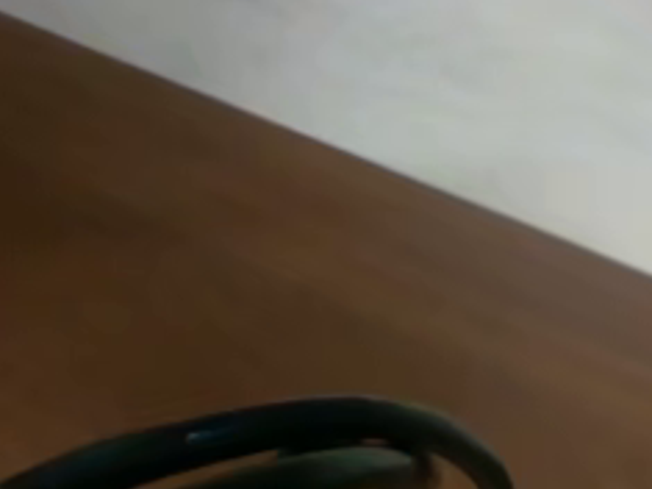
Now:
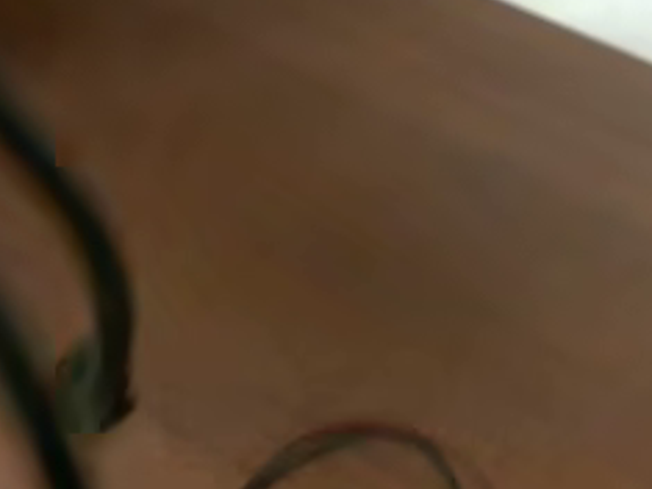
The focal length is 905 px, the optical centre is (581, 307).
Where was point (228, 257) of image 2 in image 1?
[109, 425]
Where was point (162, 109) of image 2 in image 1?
[39, 275]
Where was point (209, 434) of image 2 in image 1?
out of view
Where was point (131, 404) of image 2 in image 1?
out of view
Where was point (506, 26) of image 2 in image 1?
[389, 188]
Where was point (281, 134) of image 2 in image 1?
[165, 298]
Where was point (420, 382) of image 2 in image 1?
out of view
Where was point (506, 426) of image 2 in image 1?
out of view
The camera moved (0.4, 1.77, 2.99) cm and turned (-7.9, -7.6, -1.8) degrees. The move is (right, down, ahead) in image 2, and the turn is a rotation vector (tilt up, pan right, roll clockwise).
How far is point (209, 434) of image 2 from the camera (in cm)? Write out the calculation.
In image 1: out of view, so can't triangulate
Estimated depth ≈ 50.3 cm
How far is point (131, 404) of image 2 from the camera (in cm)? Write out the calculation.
In image 1: out of view, so can't triangulate
Estimated depth ≈ 51.2 cm
